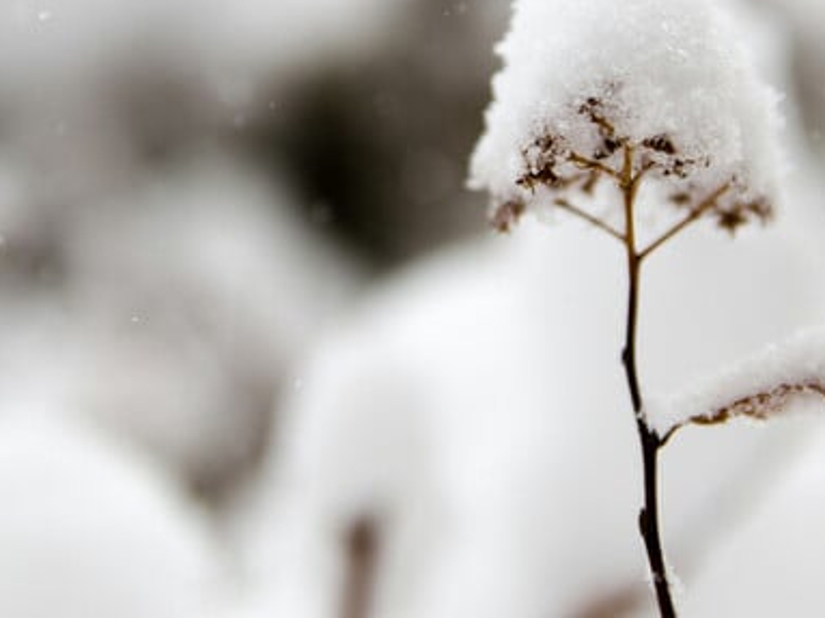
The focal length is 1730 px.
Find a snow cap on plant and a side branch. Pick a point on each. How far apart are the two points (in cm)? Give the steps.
Snow cap on plant: at (627, 91), depth ≈ 29.1 cm
Side branch: at (683, 222), depth ≈ 30.6 cm
Difference across the image ≈ 2.5 cm
Depth difference = 30.6 − 29.1 = 1.5 cm
Straight-line distance = √(difference across the image² + depth difference²) = √(2.5² + 1.5²) = 2.9 cm
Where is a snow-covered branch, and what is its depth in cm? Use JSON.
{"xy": [776, 382], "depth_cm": 27.9}
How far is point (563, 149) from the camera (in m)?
0.291
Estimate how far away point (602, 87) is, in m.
0.293
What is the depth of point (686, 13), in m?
0.305
